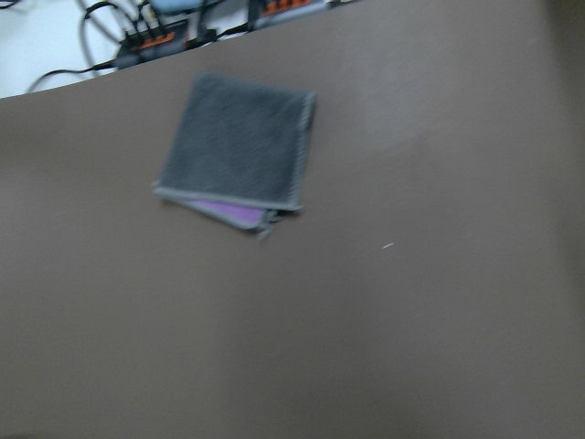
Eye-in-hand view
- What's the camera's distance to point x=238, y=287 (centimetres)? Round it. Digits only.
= 36
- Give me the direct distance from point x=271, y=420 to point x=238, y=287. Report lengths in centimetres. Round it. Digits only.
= 11
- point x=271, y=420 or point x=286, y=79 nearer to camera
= point x=271, y=420
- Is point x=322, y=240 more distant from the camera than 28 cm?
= Yes
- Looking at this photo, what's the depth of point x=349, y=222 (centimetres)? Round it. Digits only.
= 36
